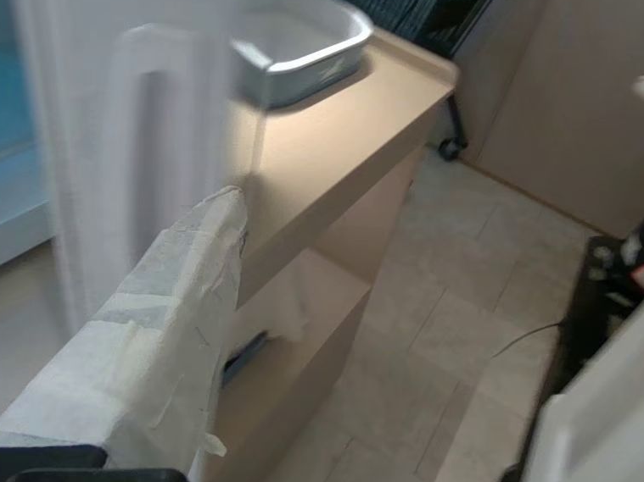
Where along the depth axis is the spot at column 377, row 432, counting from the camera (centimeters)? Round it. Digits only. 124
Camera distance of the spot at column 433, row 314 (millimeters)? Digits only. 1511
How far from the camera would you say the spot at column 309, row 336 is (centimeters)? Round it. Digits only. 111
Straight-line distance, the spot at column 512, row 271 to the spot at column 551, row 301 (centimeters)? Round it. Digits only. 15
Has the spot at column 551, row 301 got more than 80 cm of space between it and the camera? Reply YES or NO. YES
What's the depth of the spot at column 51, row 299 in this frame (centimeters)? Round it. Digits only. 46
